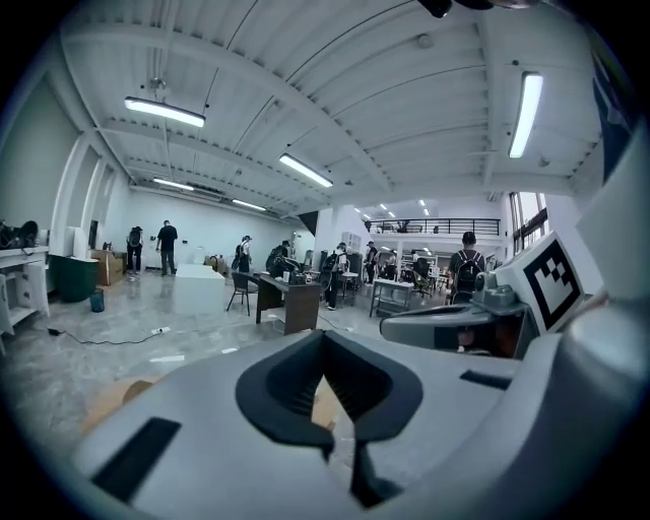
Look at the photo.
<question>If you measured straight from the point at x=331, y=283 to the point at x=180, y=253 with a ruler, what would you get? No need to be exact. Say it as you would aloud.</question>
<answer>fifteen feet</answer>
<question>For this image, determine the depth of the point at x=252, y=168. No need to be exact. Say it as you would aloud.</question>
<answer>nine feet</answer>
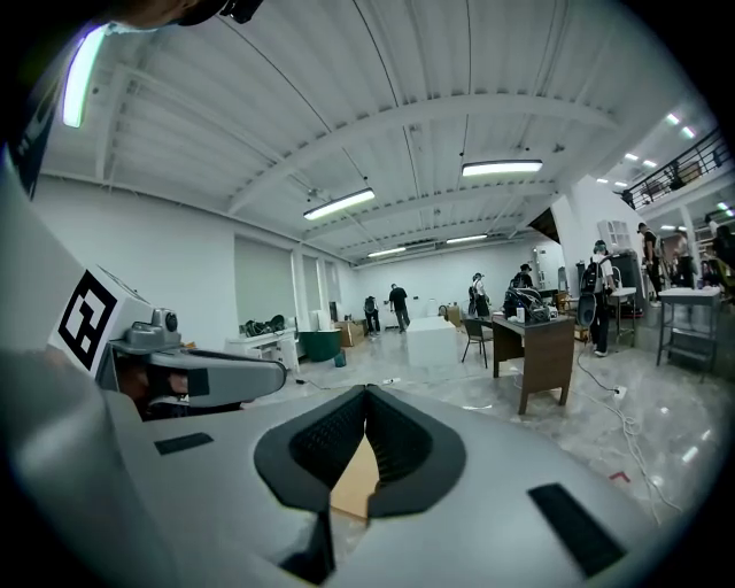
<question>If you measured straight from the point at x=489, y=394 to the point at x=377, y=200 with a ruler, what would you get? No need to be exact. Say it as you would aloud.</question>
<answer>eleven feet</answer>
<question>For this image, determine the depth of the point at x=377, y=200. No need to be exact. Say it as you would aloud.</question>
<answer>ten feet</answer>
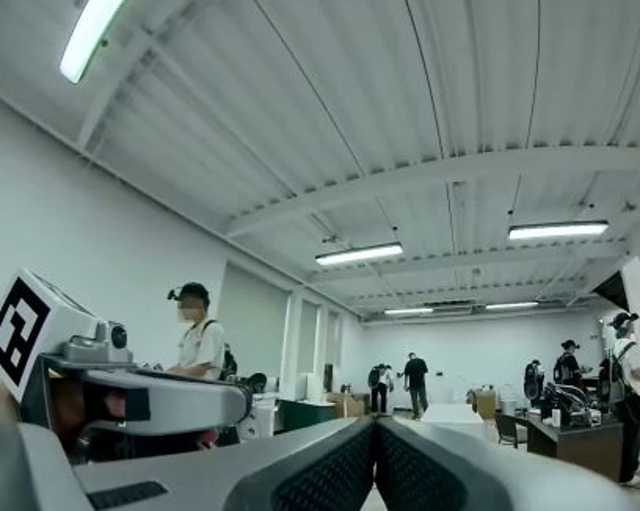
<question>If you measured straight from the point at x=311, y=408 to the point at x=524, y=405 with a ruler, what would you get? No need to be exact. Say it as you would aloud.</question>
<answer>fifteen feet</answer>
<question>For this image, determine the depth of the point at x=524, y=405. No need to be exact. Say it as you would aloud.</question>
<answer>eleven feet</answer>
